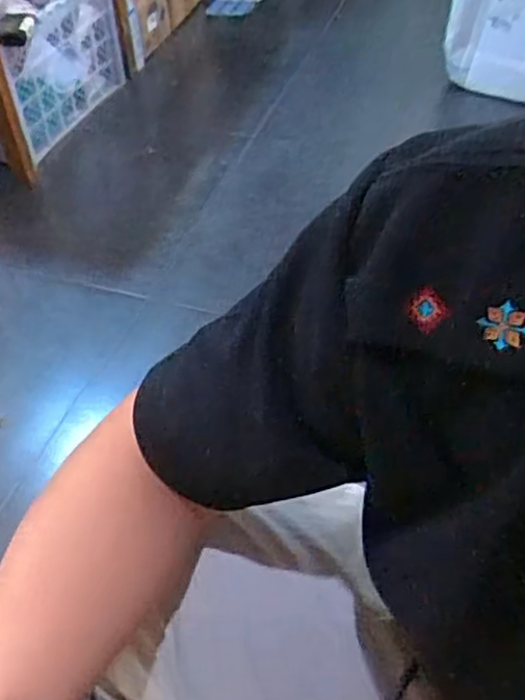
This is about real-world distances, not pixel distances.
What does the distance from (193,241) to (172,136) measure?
37.4cm

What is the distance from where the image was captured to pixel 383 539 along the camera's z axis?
1.459 ft

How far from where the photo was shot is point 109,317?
1354 millimetres

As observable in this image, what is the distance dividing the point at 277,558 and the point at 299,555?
1.6cm

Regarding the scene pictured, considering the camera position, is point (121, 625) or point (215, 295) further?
point (215, 295)

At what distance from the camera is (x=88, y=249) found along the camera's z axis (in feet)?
4.84

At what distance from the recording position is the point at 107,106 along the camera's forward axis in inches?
73.57

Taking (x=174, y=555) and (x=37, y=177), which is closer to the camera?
(x=174, y=555)

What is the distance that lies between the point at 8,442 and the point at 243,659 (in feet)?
2.80

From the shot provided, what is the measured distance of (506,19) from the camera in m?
1.50

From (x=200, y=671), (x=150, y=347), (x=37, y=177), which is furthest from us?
(x=37, y=177)

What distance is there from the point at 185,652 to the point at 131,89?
1745mm

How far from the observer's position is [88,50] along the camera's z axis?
5.747 feet

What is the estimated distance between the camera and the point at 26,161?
171.1 cm

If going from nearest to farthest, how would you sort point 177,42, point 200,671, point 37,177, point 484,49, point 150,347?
point 200,671, point 150,347, point 484,49, point 37,177, point 177,42

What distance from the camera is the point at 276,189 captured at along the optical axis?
156.7 centimetres

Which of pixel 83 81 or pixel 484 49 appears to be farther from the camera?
pixel 83 81

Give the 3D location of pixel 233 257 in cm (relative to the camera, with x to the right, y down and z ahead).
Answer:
(-6.0, -18.4, 139.6)

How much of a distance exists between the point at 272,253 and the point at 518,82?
2.243 ft

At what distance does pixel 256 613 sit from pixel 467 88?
56.63 inches

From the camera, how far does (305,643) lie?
46.2cm

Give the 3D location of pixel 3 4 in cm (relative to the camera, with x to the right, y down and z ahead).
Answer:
(-56.4, -75.1, 148.3)

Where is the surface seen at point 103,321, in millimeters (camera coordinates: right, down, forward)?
(-309, -55, 1349)
